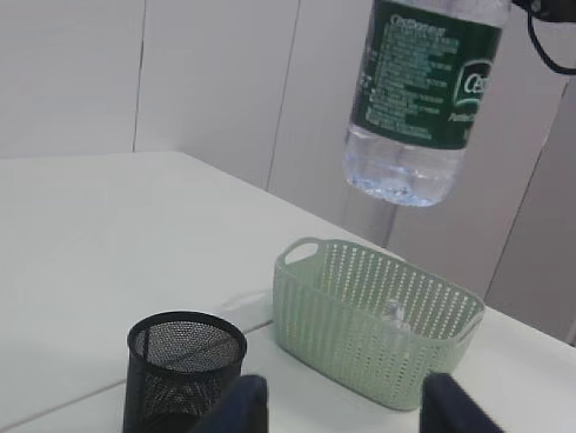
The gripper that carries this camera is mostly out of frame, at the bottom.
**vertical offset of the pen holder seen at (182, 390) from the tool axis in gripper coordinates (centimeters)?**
down 14.4 cm

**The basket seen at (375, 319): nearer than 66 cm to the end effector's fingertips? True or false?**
true

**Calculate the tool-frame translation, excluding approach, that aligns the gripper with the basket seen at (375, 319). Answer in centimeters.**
right 3.2 cm / down 16.4 cm

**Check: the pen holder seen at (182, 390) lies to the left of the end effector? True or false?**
true

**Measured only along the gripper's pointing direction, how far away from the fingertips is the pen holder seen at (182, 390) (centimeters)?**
22.6 cm

